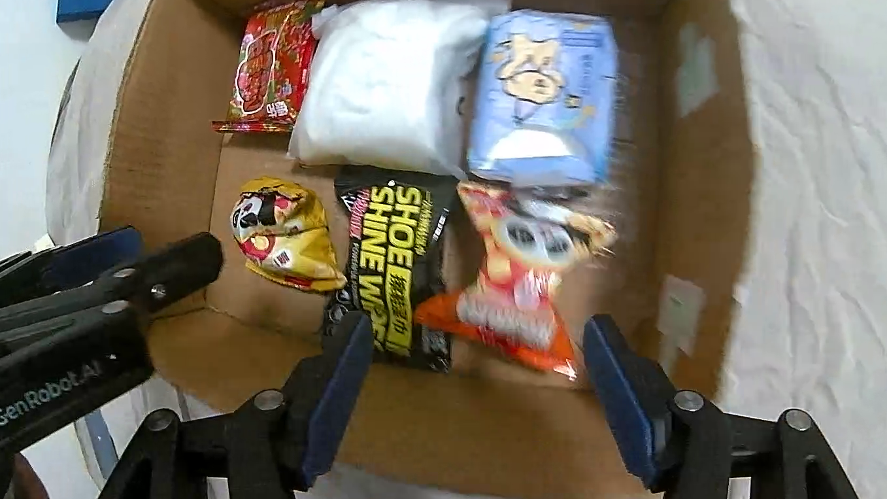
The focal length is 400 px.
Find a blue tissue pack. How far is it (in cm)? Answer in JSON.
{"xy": [543, 123], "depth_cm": 19.7}
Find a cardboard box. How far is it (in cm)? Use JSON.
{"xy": [492, 428], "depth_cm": 16.5}
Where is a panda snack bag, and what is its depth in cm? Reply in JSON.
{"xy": [278, 221], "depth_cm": 19.1}
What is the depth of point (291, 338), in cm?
24.0
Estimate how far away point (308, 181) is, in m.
0.253
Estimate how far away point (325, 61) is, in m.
0.200
